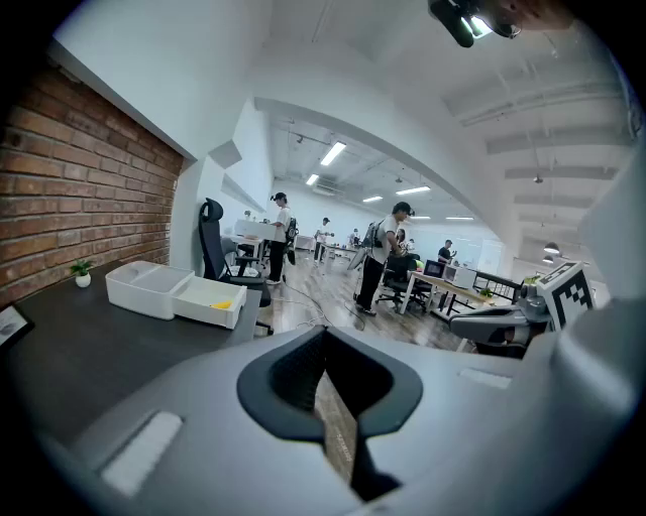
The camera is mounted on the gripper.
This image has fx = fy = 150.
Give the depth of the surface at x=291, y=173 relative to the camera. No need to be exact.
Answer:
approximately 4.9m
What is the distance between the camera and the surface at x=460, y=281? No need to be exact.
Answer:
approximately 1.6m
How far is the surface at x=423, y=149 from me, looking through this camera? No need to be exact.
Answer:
approximately 1.4m
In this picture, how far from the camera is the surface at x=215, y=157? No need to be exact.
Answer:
approximately 0.9m
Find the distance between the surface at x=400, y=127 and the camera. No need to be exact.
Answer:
approximately 1.3m
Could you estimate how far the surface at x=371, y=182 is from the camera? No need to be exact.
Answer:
approximately 4.7m
